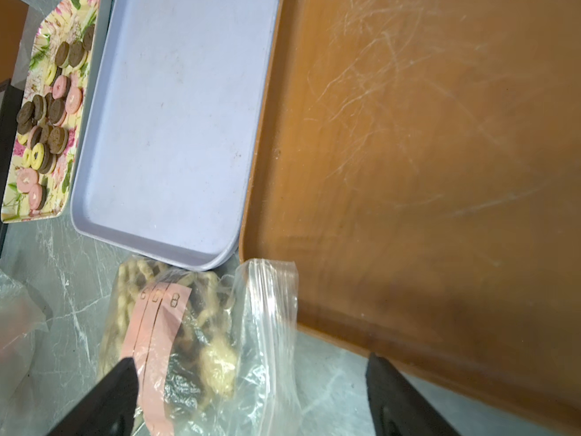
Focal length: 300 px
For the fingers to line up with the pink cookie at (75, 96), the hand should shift 0.22 m to the left.
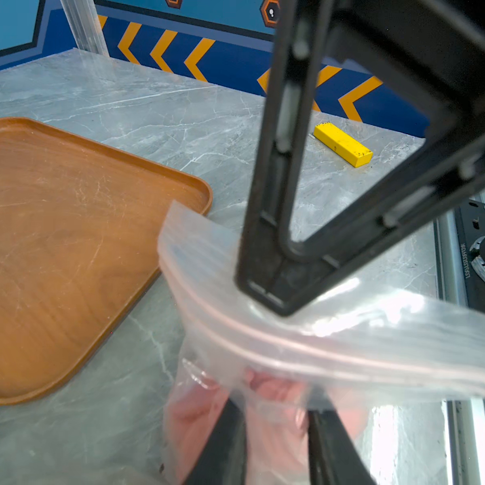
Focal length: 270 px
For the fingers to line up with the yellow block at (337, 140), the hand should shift 0.08 m to the right.
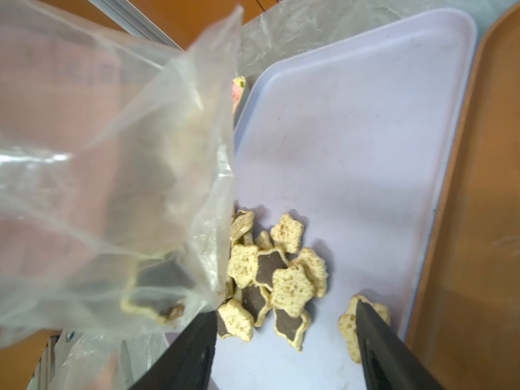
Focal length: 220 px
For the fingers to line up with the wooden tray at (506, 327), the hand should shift 0.09 m to the right.
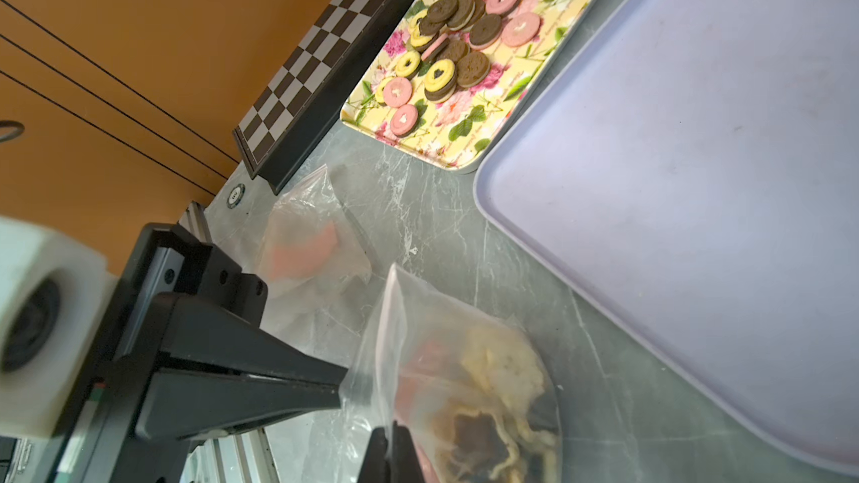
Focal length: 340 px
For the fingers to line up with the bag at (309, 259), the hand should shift 0.09 m to the left.
